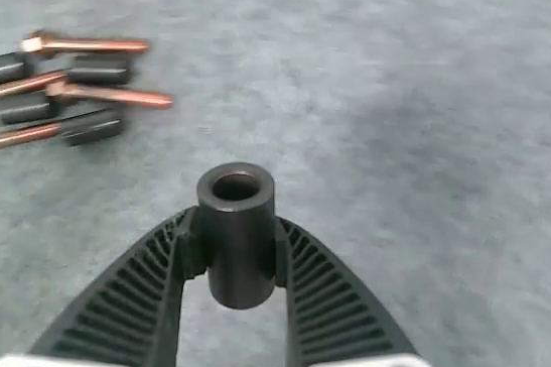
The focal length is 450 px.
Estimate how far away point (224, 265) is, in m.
0.123
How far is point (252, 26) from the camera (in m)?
0.303
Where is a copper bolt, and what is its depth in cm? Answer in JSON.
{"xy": [45, 44], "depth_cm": 29.2}
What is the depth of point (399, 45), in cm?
29.3
